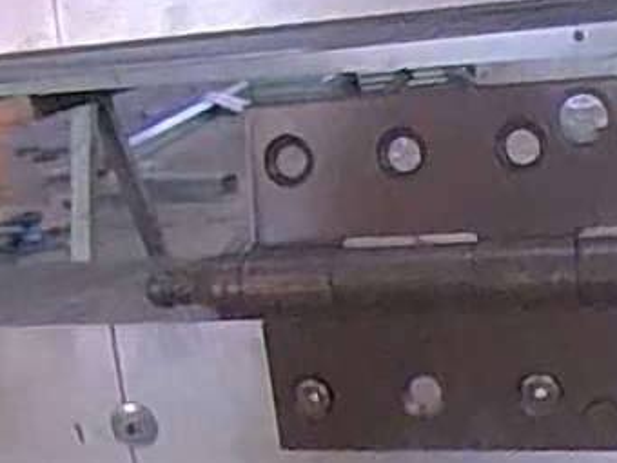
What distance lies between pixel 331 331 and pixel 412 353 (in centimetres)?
2.2

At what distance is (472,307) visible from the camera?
283mm

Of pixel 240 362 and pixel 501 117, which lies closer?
pixel 501 117

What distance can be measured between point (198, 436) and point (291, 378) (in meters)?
0.039

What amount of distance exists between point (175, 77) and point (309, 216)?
0.052 metres

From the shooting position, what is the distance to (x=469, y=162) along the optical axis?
28.4cm

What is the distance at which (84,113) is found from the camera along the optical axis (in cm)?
31.6

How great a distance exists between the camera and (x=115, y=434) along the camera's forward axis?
337 mm

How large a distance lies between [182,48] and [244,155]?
33 mm

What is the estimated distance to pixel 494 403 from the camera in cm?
29.2

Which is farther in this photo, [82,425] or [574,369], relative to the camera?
[82,425]

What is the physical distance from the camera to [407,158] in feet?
0.949

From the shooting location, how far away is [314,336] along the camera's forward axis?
30.3 cm

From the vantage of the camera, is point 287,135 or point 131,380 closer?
point 287,135

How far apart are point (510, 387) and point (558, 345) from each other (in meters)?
0.017

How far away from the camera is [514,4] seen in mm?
267

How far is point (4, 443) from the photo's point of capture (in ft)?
1.144

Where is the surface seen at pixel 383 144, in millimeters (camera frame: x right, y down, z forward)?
(19, -23, 290)

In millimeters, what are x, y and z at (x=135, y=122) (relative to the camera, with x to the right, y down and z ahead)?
(-48, -30, 315)

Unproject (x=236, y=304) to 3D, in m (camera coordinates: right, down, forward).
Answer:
(-0.019, 0.019, 0.308)

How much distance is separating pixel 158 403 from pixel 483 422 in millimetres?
96
